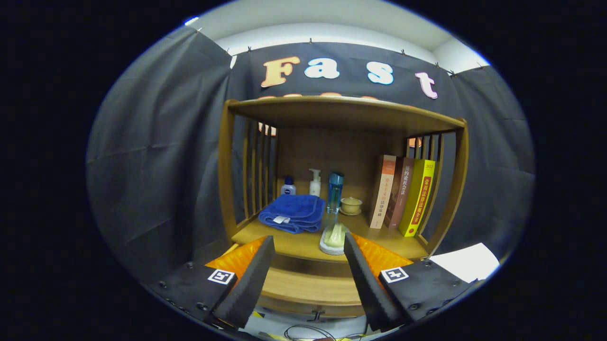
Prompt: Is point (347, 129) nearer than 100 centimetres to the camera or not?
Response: Yep

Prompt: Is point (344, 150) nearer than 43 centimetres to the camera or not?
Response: Nope

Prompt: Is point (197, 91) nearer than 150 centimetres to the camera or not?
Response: Yep

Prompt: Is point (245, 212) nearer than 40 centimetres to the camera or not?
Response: Nope

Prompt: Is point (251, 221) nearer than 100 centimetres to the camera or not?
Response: Yep

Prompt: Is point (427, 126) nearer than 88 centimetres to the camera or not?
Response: Yep

